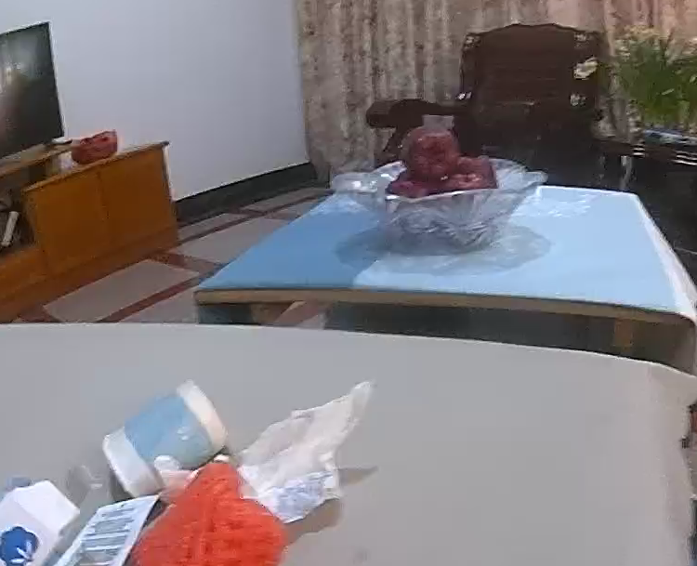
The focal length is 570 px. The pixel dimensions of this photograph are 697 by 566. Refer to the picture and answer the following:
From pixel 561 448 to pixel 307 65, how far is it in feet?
13.093

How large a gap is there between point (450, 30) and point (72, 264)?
2.357 m

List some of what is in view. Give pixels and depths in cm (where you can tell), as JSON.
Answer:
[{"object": "glass fruit bowl", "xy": [440, 202]}, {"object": "blue cloth", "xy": [515, 257], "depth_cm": 66.7}, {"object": "orange mesh sleeve", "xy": [208, 555]}]

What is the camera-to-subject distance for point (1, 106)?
2.437m

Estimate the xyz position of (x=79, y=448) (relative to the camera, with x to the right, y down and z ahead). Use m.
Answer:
(-0.213, 0.115, 0.396)

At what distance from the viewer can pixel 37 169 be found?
2.704m

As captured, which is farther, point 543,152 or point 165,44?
point 165,44

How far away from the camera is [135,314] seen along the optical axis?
2.178m

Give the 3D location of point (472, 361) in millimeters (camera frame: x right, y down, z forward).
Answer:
(97, 60, 440)

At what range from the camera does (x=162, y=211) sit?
3053mm

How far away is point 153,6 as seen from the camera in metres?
3.089

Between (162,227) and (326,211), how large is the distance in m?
2.305

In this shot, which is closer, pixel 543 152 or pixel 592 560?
pixel 592 560

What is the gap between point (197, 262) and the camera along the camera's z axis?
2.708 meters

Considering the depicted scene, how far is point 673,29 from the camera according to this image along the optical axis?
211.3cm

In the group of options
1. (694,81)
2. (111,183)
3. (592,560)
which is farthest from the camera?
(111,183)

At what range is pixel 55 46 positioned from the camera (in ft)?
8.868

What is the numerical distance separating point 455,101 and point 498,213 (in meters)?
2.446
